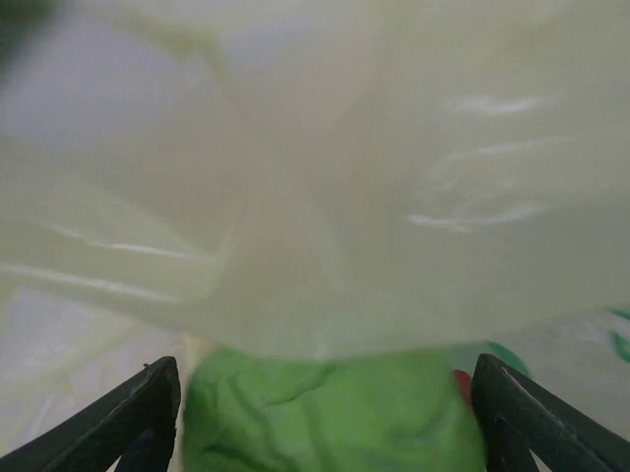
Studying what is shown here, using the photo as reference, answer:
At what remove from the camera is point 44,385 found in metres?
0.22

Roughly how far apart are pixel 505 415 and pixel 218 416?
5.8cm

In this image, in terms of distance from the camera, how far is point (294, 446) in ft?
0.22

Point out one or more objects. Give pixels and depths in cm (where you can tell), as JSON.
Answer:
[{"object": "plastic bag", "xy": [325, 197]}, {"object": "green fruit", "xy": [330, 418], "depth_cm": 6.9}]

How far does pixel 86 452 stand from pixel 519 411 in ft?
0.25

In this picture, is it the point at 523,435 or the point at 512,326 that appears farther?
the point at 512,326

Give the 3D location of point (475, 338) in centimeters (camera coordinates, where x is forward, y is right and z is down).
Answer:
(16.4, 6.7, 4.4)

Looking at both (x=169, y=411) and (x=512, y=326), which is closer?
(x=169, y=411)

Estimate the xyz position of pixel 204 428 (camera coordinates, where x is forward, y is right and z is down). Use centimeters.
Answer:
(7.5, -2.2, 3.8)

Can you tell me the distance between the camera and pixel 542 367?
0.15m

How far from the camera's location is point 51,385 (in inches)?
8.56

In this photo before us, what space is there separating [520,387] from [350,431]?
34mm

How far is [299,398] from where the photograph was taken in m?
0.07

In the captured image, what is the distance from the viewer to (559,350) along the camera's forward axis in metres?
0.15

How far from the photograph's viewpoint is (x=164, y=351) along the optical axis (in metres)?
0.21

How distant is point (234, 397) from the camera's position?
0.246ft

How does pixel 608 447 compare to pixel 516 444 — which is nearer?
pixel 608 447
